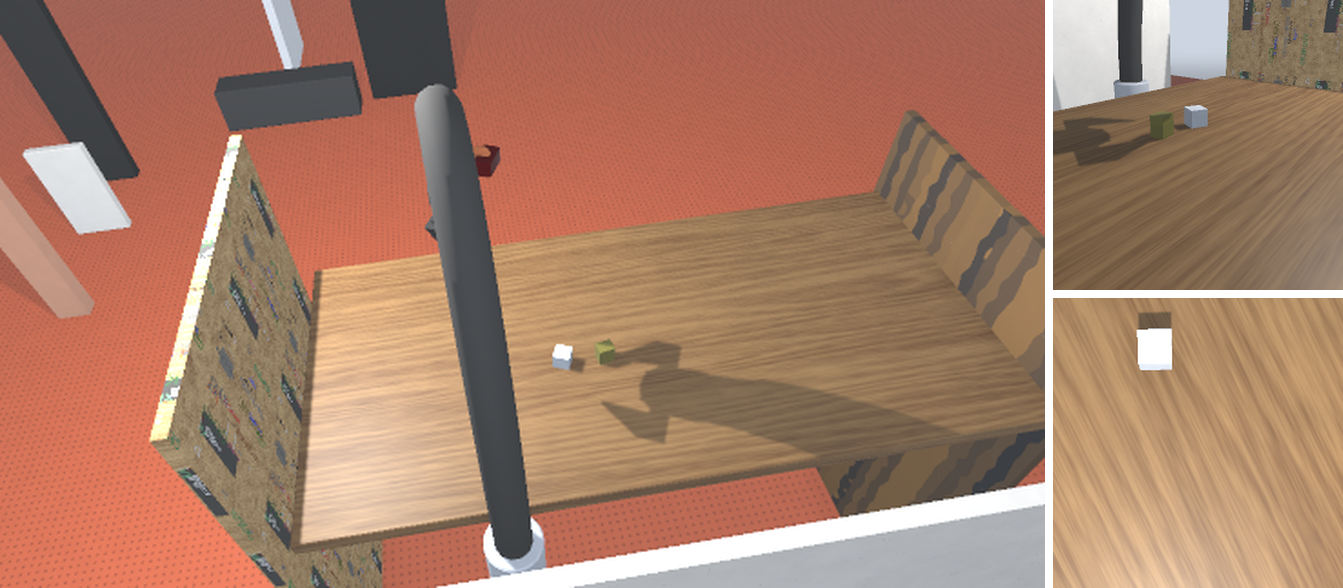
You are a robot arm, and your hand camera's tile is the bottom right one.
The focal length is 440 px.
Depth to the cube seen at (1154,349), please. Reply in plain English. The camera is 39.5 cm from the cube seen at (1154,349).
Find the depth of pixel (1322,573). Reply in plain English. It's about 42.8 cm away.
How far is the cube seen at (1154,349) located from pixel (1115,335)? Reply in plain English. approx 5.3 cm
Is it more than 17 cm from the camera to pixel (1115,335)? (yes/no) yes
Find out if pixel (1219,469) is farther than 100 cm from the camera
(yes/no) no
Give me the depth of pixel (1282,565). Reply in plain English. It's about 42.6 cm away.
